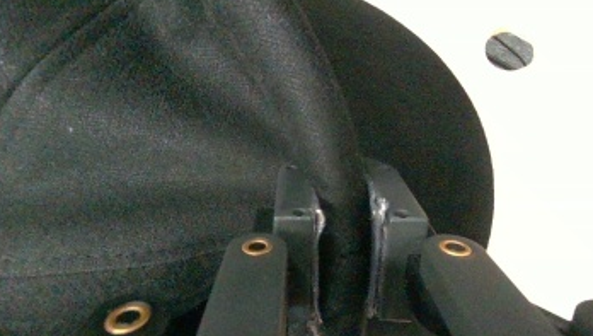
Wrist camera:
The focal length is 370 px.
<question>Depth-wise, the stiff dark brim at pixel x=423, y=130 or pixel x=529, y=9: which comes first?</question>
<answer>stiff dark brim at pixel x=423, y=130</answer>
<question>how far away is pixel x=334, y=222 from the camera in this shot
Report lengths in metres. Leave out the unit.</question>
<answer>0.088</answer>
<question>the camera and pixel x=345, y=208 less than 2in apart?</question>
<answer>no</answer>
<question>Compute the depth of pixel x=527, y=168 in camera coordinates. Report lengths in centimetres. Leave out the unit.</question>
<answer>35.1</answer>
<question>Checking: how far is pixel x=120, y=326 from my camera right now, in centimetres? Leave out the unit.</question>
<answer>5.7</answer>
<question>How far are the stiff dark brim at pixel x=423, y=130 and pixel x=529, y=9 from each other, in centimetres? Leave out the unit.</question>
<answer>31.6</answer>
